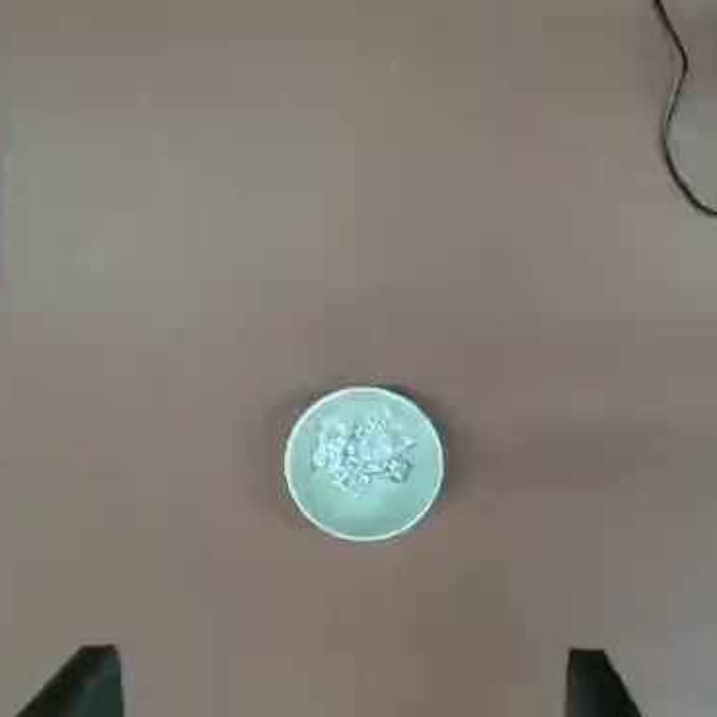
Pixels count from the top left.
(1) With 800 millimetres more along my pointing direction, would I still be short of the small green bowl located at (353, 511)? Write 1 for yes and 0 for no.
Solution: 0
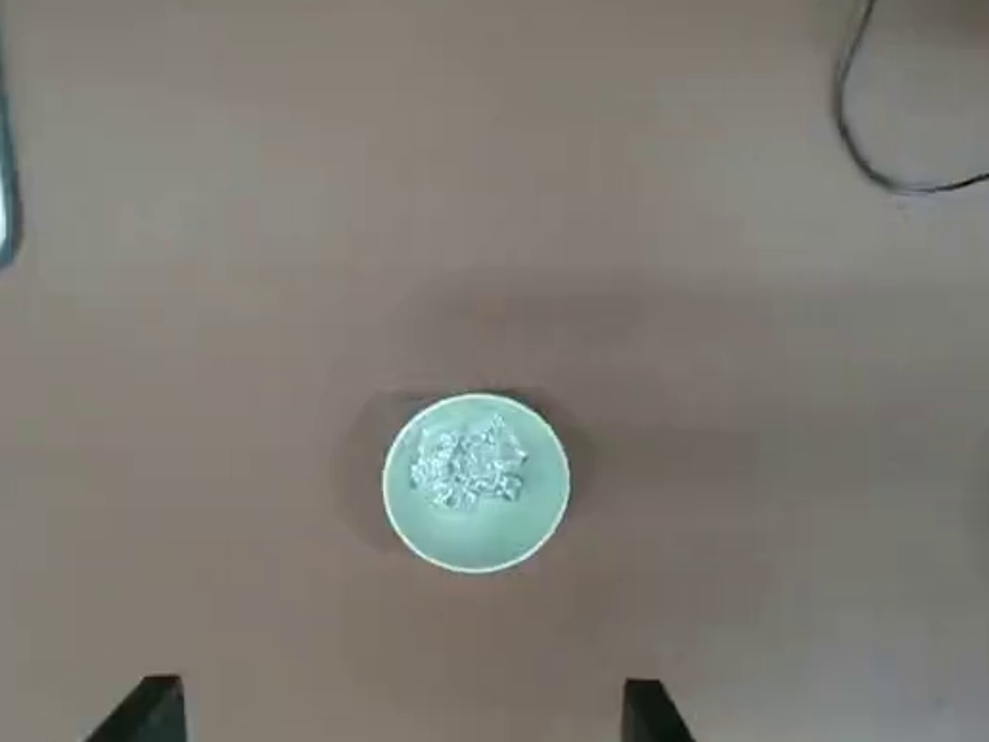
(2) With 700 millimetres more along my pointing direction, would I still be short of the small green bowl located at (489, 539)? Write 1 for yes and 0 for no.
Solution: 0
